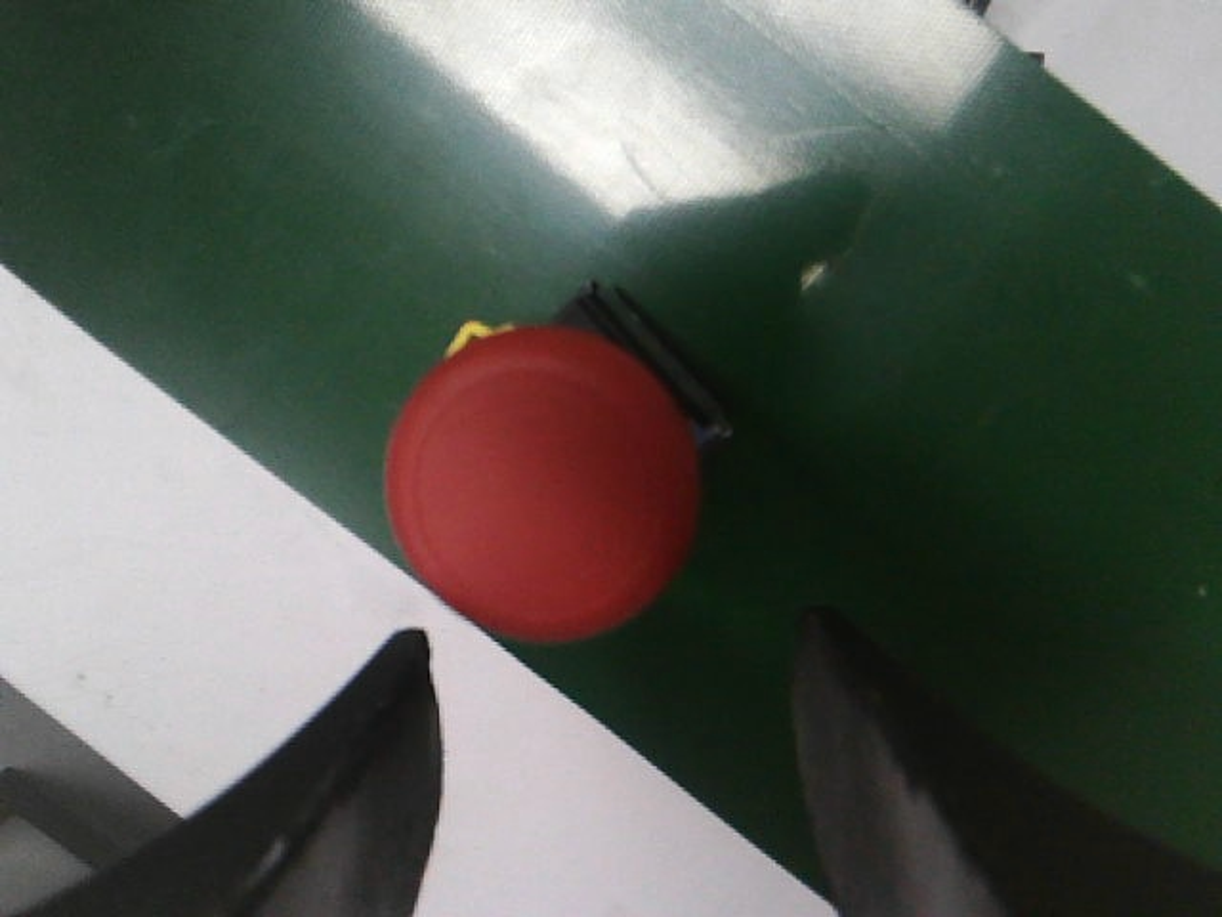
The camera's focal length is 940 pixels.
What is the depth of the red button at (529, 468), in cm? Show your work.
Real span ≈ 3.8 cm
Endpoints: (432, 371), (656, 595)
Apparent span = √((656 − 432)² + (595 − 371)²) = 317 px
Distance = focal length × real span / apparent span = 940 × 3.8 / 317 = 11.3 cm
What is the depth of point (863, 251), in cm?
17.4
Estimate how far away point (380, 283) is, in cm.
18.8
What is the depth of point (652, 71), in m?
0.173
